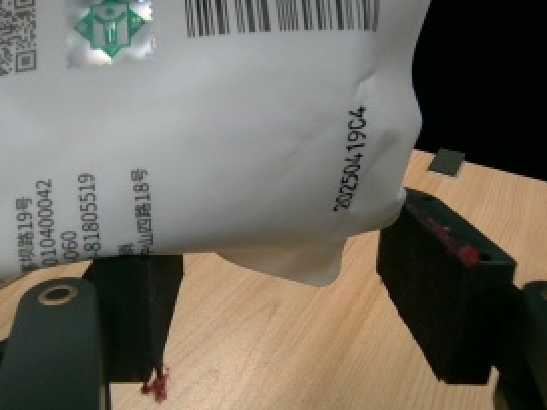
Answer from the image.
Query: Determine whether the spot at pixel (531, 398) is positioned at a distance of less than 0.088 m from the camera. (yes/no)
Result: Yes
Query: Is the spot at pixel (286, 342) located more distant from the camera compared to the spot at pixel (509, 222)? (yes/no)
Result: No
Query: distance from camera to the spot at pixel (352, 13)? No need to be exact. Tell me briefly.
Result: 0.06 m.
Query: What distance is the spot at pixel (278, 183) from the camera at? No need to be exact. Tell me briefly.
Result: Depth: 0.06 m.
Query: Check whether the distance from the camera to the spot at pixel (171, 354) is below 0.1 m. (yes/no)
Result: No
Query: Can you tell how far the spot at pixel (204, 224) is from the camera? No need to be exact. Tell me briefly.
Result: Looks like 0.06 m.
Query: I need the actual distance from the spot at pixel (509, 222) to the spot at pixel (531, 398), not the on-screen one. No need to be exact. Tell me briefly.
Result: Straight line: 0.26 m.
